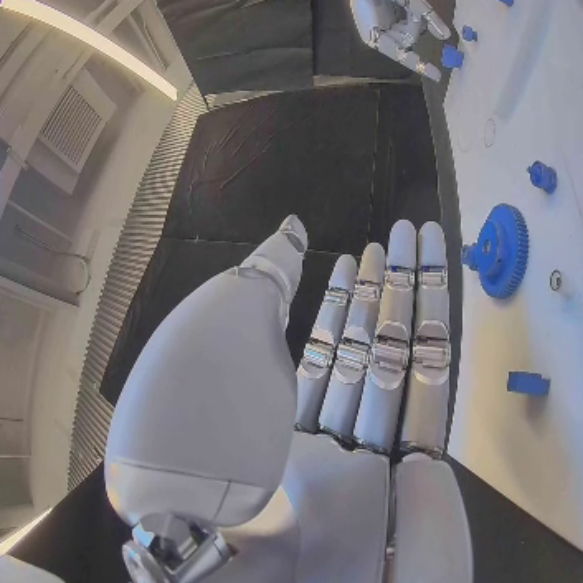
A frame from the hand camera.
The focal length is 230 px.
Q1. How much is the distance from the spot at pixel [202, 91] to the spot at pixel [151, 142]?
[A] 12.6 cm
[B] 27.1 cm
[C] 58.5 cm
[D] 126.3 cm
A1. C

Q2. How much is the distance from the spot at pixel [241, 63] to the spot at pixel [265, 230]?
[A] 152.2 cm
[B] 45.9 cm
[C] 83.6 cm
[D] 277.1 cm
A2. C

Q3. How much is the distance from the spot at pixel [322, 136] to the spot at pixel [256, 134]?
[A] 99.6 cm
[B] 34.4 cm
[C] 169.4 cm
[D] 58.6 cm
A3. B

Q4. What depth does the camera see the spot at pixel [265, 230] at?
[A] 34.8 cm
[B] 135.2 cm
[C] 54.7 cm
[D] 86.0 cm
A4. D

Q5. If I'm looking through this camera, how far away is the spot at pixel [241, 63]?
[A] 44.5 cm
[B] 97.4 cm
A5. B

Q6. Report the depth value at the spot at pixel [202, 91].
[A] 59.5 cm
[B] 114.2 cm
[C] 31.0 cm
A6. B

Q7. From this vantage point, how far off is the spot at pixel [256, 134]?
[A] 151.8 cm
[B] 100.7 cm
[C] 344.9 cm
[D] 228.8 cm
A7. B

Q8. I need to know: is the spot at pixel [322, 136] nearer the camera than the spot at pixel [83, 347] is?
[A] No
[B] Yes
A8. B

